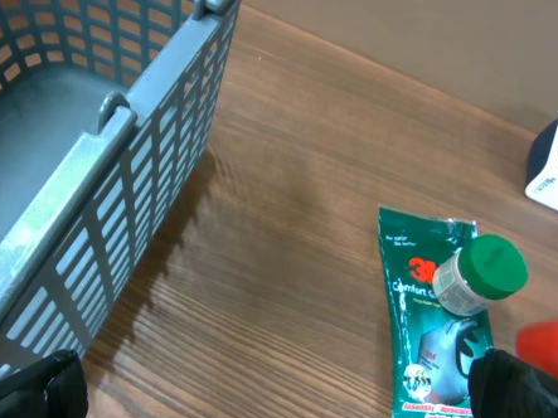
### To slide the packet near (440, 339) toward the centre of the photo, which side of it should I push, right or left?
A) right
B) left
A)

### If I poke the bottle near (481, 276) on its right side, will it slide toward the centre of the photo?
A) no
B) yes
B)

